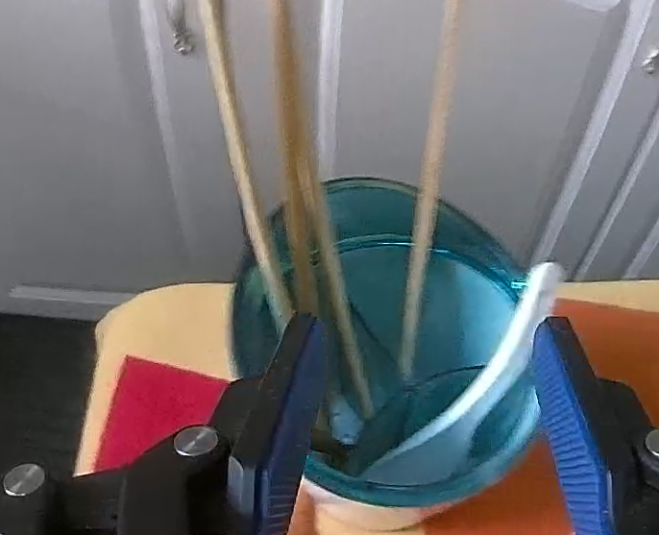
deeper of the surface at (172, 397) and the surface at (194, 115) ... The surface at (194, 115).
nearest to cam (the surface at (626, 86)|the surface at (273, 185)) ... The surface at (626, 86).
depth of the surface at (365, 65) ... 0.51 metres.
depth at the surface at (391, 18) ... 0.47 metres.
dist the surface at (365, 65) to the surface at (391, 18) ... 0.05 metres.
